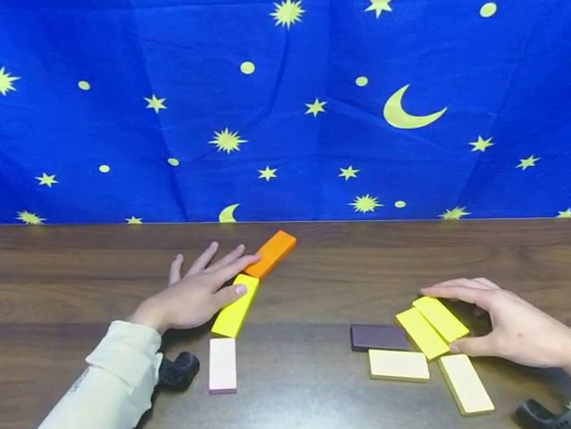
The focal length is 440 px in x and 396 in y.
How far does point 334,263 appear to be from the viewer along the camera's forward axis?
62.6 centimetres

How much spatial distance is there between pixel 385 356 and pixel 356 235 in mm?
197

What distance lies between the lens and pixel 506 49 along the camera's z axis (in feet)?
1.49

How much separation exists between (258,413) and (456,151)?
40.5cm

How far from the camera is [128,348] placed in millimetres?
438

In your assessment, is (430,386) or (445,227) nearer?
(430,386)

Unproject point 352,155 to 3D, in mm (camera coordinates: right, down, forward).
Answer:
(85, -87, 579)

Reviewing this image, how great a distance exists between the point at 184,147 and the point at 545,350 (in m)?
0.45

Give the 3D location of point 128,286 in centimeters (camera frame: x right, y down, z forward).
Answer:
(-21.2, 10.7, 59.0)

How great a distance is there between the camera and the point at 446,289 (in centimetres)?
55.8

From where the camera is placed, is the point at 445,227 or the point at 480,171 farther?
the point at 445,227

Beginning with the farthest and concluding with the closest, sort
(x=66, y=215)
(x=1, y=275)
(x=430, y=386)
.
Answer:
(x=66, y=215)
(x=1, y=275)
(x=430, y=386)

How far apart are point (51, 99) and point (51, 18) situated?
0.368ft

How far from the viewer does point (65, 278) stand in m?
0.59

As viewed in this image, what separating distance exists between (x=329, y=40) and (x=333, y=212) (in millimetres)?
296

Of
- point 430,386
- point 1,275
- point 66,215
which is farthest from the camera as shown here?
point 66,215

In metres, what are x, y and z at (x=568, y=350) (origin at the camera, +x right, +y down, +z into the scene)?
(0.266, 0.141, 0.469)

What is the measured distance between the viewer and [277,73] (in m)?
0.47

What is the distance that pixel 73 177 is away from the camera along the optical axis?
1.866 feet

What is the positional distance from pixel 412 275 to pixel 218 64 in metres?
0.39

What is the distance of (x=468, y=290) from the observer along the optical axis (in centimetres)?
54.5

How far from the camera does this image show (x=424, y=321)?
0.55 m

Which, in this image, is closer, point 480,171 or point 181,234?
point 480,171
